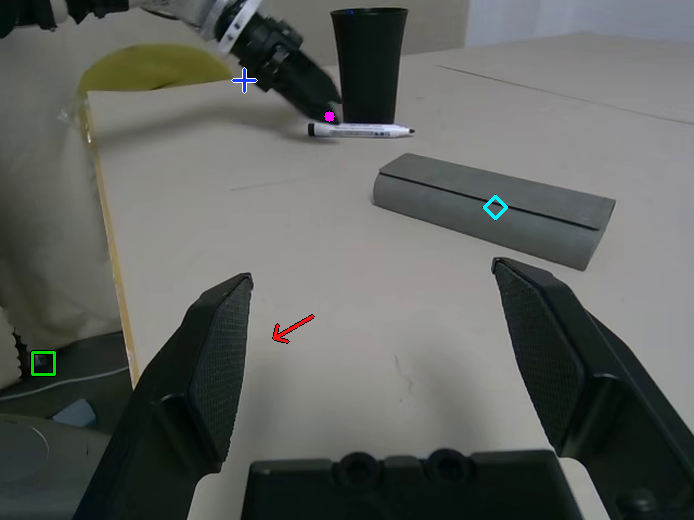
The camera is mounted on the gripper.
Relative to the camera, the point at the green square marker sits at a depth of 111 cm.
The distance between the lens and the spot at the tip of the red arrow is 22 cm.
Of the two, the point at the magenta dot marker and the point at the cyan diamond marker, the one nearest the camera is the point at the cyan diamond marker.
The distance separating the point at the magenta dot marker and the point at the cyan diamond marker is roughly 23 cm.
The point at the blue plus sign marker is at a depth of 69 cm.
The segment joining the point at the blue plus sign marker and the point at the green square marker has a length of 95 cm.
